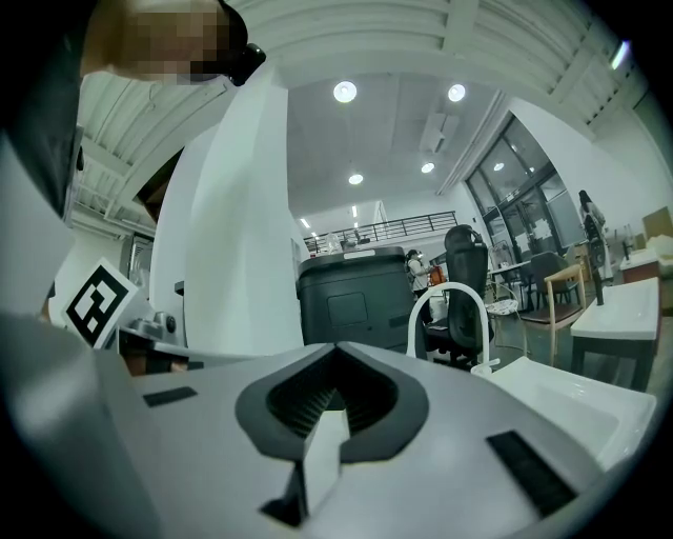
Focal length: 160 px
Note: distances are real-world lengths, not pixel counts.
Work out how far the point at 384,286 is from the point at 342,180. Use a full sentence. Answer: Going straight from the point at 384,286 to the point at 342,180 covers 232 inches.
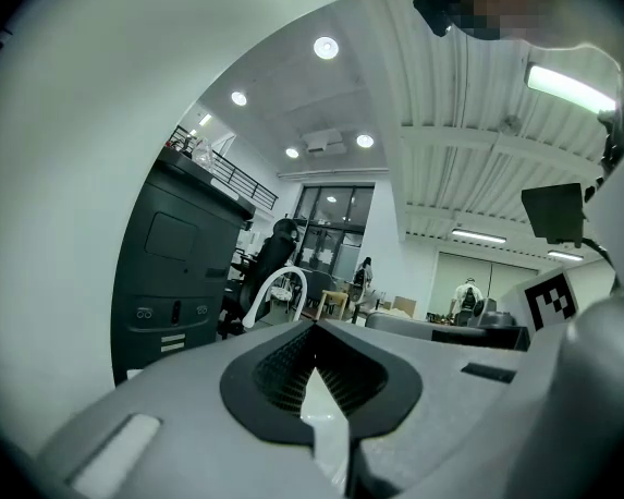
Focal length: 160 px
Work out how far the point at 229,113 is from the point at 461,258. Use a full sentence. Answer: Going straight from the point at 229,113 to the point at 461,258 covers 352 inches.
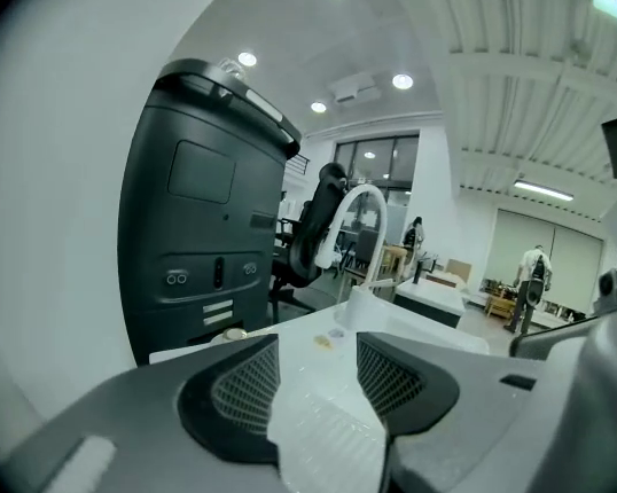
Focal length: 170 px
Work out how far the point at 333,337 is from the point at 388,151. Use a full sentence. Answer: Going straight from the point at 333,337 to the point at 388,151 covers 259 inches.
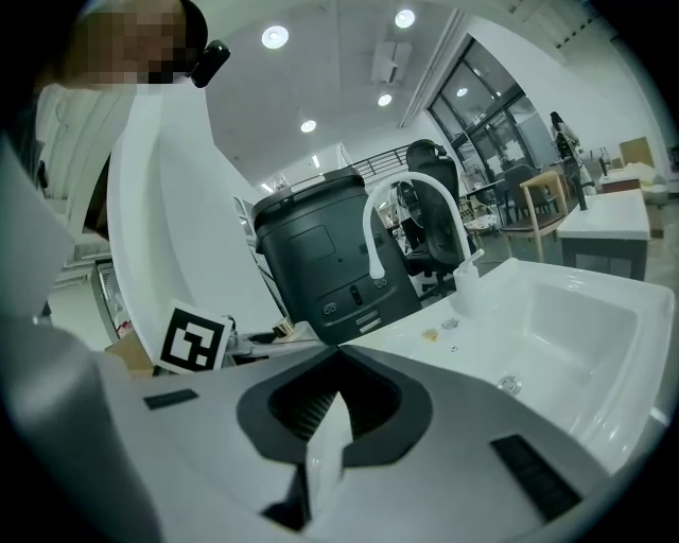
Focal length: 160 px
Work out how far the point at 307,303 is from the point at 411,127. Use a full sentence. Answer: Going straight from the point at 307,303 to the point at 411,127 covers 322 inches.
